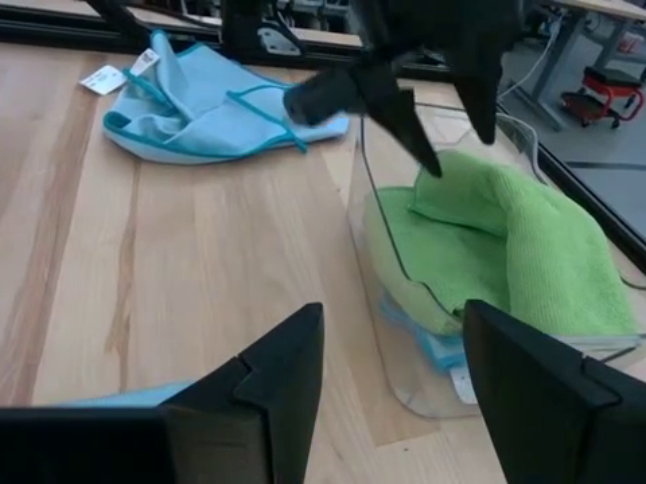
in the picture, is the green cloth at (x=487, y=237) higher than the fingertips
Yes.
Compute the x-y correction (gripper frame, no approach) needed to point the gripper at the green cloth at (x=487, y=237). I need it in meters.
Move 0.099 meters right and 0.062 meters down.
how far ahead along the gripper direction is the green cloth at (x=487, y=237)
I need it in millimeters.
It's 233 millimeters.
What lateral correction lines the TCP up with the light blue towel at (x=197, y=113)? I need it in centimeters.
Estimate: 18.0 centimeters left.
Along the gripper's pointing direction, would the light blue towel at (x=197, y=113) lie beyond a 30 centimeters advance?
yes
